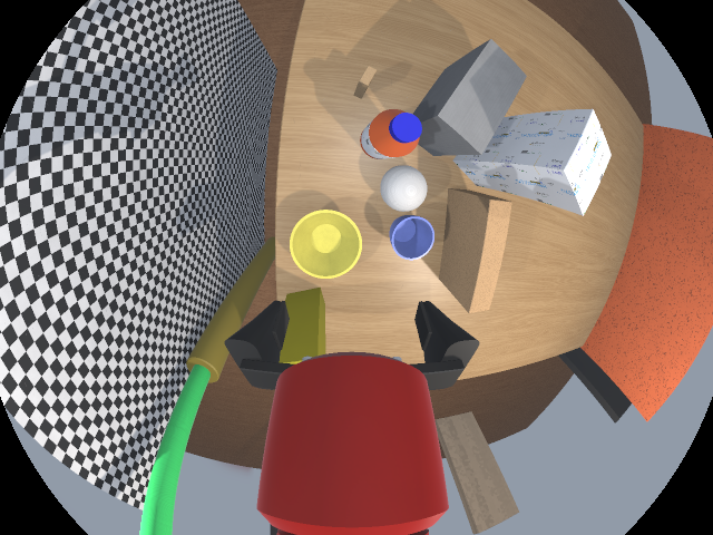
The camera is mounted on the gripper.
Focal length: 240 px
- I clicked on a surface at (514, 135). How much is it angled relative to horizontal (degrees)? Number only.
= 90
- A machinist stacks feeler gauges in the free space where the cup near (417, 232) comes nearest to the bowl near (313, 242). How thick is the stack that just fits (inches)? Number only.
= 1.6
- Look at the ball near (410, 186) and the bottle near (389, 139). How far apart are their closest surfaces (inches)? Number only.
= 0.5
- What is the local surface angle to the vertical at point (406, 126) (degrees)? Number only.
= 90
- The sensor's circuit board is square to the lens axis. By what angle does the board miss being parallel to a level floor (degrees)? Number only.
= 25
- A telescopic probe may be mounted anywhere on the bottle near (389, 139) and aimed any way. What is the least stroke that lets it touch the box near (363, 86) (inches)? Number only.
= 1.7
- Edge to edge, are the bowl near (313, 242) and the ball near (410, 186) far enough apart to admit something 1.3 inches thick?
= yes
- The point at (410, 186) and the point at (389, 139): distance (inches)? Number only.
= 3.2
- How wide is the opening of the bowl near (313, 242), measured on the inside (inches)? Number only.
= 3.8
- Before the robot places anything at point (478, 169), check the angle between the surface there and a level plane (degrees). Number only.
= 90
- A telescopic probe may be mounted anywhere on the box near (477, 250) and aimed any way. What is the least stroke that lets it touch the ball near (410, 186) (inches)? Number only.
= 2.2
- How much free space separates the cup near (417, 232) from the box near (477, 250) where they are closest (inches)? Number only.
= 1.7
